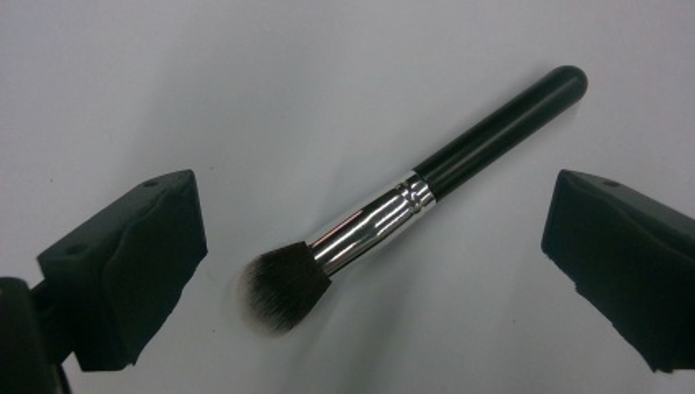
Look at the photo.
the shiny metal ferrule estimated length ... 51 millimetres
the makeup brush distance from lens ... 131 millimetres
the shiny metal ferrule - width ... 16 millimetres
